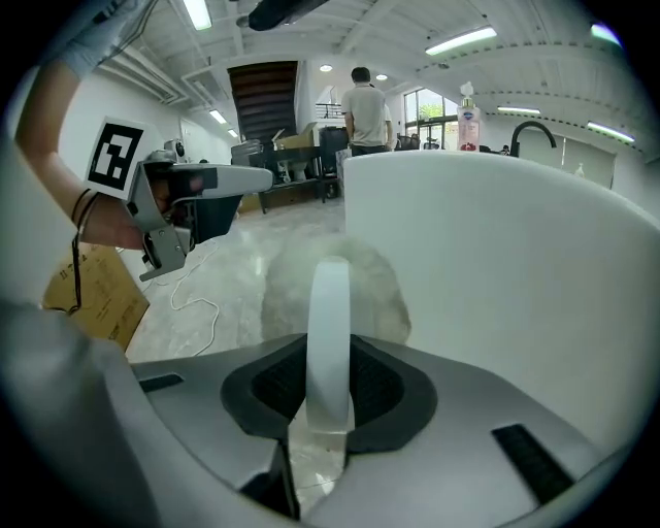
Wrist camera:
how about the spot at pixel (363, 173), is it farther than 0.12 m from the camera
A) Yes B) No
A) Yes
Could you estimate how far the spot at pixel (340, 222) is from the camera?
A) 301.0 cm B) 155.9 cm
B) 155.9 cm
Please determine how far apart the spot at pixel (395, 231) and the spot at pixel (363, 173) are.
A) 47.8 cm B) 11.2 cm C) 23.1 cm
B) 11.2 cm
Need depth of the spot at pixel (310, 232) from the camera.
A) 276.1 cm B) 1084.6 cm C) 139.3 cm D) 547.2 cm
C) 139.3 cm
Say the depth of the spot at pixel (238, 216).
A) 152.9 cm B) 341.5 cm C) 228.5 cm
C) 228.5 cm
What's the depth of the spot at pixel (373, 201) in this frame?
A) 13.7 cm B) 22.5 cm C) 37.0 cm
B) 22.5 cm
